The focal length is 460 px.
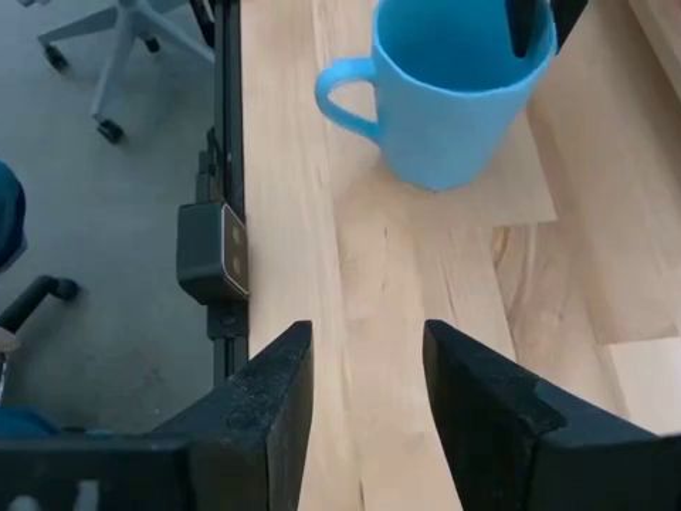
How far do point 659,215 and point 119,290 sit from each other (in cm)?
112.4

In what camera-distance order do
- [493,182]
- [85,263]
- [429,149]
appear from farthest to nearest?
[85,263] > [493,182] > [429,149]

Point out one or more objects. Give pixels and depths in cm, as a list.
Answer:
- handle (325, 95): 23.5 cm
- chair (121, 57): 127.8 cm
- mug (447, 100): 20.8 cm

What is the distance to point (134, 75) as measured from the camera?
137.6 centimetres

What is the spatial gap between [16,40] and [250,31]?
1.58 m

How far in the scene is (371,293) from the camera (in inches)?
10.73

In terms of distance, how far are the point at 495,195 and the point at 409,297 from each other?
0.290 ft

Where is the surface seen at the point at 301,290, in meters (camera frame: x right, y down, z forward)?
(-0.024, 0.021, 0.275)

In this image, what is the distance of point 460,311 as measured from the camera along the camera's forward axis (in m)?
0.27

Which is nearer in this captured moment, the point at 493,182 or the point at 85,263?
the point at 493,182

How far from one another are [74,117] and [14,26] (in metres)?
0.48

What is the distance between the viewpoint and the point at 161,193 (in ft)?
3.99

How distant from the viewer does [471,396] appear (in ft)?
0.26

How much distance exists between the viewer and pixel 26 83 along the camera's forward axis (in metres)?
1.39

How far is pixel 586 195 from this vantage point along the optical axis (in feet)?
0.95

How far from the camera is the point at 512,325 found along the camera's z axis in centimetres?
26.3

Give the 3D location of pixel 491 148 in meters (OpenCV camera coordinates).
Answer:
(0.085, -0.060, 0.259)

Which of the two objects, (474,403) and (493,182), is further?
(493,182)
